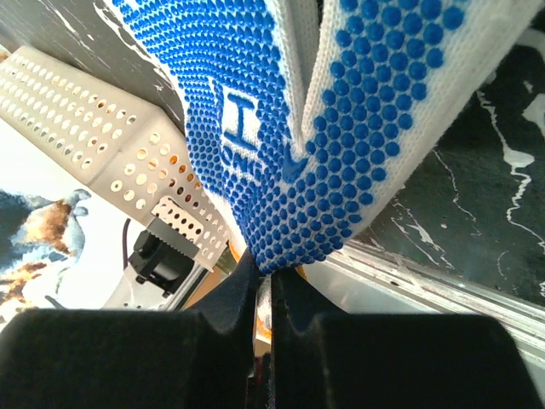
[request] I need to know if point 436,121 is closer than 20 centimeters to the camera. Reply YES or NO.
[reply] YES
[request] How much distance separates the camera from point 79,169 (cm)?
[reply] About 24.3 centimeters
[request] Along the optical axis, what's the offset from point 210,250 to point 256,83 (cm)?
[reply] About -26.5 centimeters
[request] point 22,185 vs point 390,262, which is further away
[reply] Point 22,185
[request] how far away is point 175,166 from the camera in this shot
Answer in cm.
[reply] About 29.3 centimeters
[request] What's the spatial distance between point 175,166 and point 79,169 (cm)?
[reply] About 7.6 centimeters
